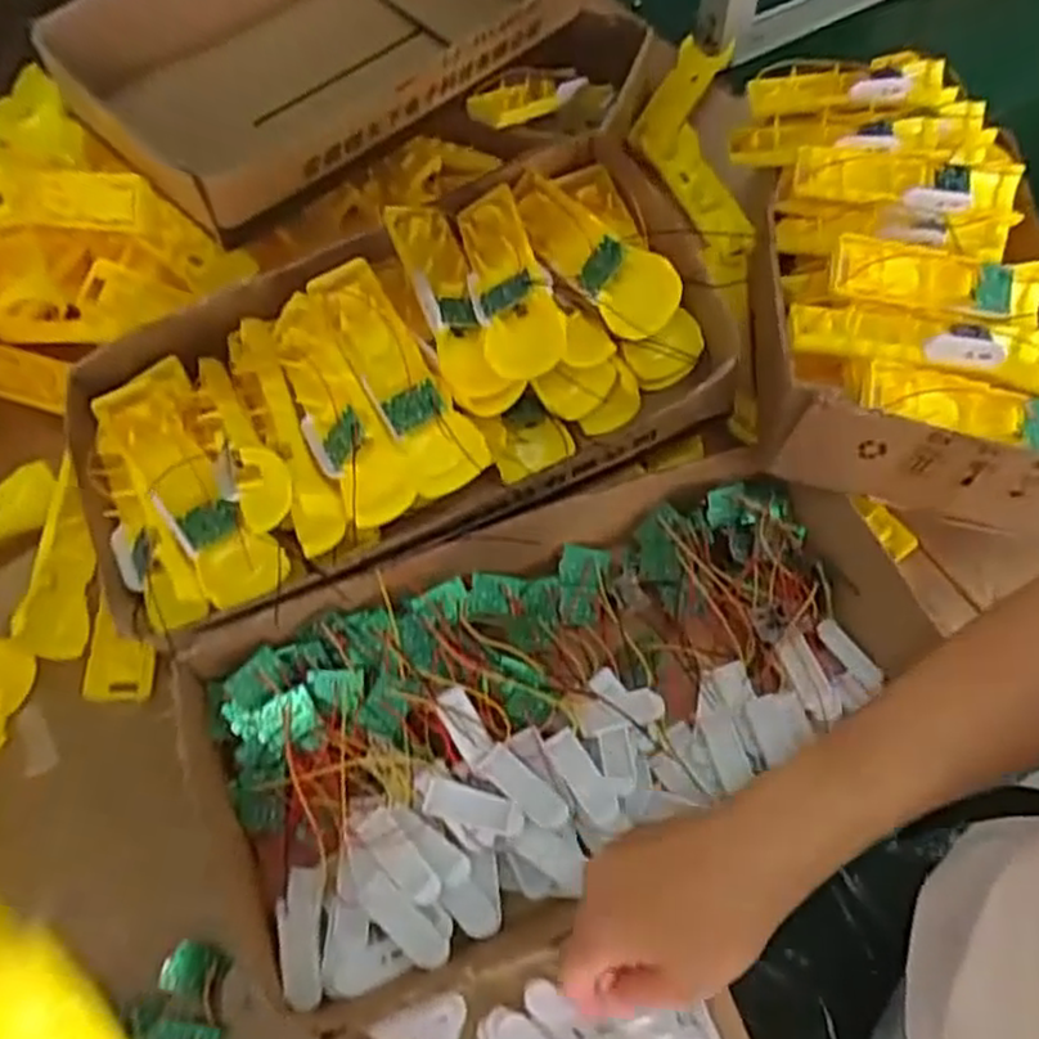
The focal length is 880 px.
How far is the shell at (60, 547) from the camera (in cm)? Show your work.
Edges: (70, 456), (12, 639)
Actual size ≈ 13.3 cm
Size in pixels = √((70 - 12)² + (639 - 456)²) = 192 px
Depth = focal length × actual size / size in pixels = 880 × 13.3 / 192 = 61.0 cm
